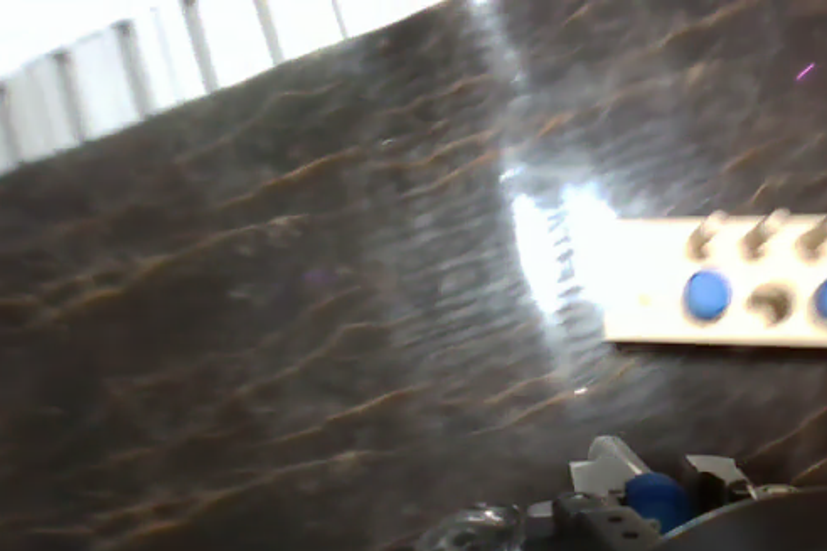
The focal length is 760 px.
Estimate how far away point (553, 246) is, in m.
0.444
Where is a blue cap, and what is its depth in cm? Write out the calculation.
Location: (706, 297)
Opposite edges: (707, 270), (707, 319)
Size in the image = 319 - 270 = 49 px
True size ~ 2.1 cm
Depth = focal length * true size / size in the image = 760 * 2.1 / 49 = 32.6 cm
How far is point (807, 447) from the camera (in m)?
0.427
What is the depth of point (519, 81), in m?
0.450
